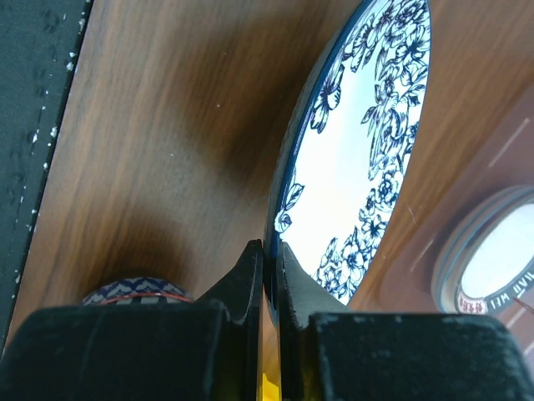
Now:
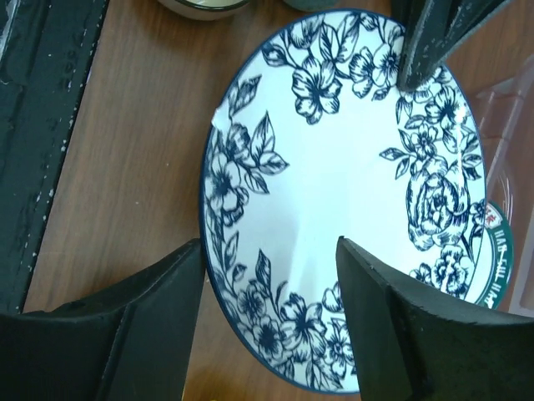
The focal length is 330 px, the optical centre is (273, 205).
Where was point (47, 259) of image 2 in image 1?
[51, 217]
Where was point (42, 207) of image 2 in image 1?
[42, 151]
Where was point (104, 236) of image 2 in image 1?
[127, 193]
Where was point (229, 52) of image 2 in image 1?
out of view
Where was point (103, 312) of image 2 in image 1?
on the gripper
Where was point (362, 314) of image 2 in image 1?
on the gripper
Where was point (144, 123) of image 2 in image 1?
[194, 38]
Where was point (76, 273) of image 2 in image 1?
[89, 235]
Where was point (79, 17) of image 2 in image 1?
out of view
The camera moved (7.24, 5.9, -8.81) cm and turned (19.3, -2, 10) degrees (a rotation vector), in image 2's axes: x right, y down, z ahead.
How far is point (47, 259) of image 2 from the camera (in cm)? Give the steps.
Match in image 1: (51, 217)
Lens distortion: small
Without the rotation = (51, 217) rotated by (-19.3, 2, -10) degrees = (64, 374)
Disparity in y = 374 - 259 = 115 px
Pixels from centre = 374 - 205 = 169 px
Depth = (focal length · move down - pixels from centre · move ahead) / disparity = (330 · 5.9 - 169 · (-8.81)) / 115 = (1947 - (-1488.89)) / 115 = 3435.89 / 115 = 29.9 cm
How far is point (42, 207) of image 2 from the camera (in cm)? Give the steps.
Match in image 1: (42, 151)
Lens distortion: small
Without the rotation = (42, 151) rotated by (-19.3, 2, -10) degrees = (58, 303)
Disparity in y = 303 - 207 = 96 px
Pixels from centre = 303 - 205 = 98 px
Depth = (focal length · move down - pixels from centre · move ahead) / disparity = (330 · 5.9 - 98 · (-8.81)) / 96 = (1947 - (-863.38)) / 96 = 2810.38 / 96 = 29.3 cm
